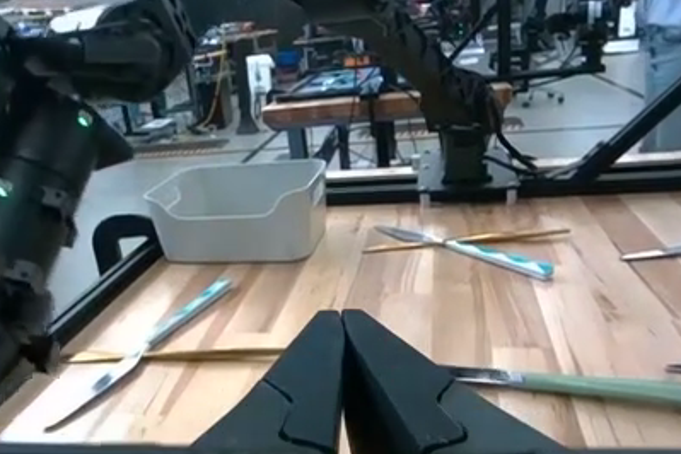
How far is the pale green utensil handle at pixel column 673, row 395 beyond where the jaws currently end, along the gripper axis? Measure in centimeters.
18.1 cm.
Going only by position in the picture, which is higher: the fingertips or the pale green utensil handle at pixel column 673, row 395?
The fingertips.
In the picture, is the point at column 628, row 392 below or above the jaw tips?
Below.
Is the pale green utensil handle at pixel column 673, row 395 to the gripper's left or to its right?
Right.
